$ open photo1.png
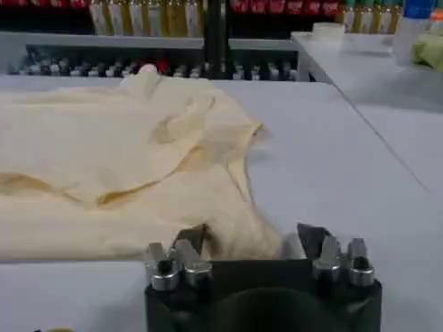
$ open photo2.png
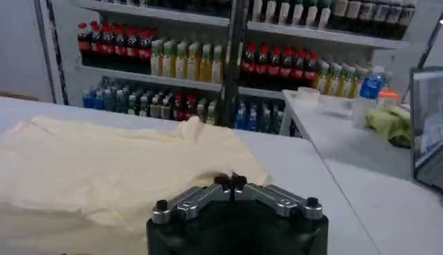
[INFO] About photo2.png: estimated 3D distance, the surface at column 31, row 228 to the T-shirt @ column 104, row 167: 15 centimetres
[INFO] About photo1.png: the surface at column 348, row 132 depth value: 37 centimetres
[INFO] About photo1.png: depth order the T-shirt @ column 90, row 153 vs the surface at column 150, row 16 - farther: the surface at column 150, row 16
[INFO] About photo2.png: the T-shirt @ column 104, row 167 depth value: 43 centimetres
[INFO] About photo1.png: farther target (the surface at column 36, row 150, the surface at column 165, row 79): the surface at column 165, row 79
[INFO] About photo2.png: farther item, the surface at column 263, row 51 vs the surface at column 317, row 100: the surface at column 263, row 51
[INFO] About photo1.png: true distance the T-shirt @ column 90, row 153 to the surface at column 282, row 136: 22 centimetres
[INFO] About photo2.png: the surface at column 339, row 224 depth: 37 centimetres
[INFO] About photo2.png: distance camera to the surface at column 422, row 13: 121 centimetres
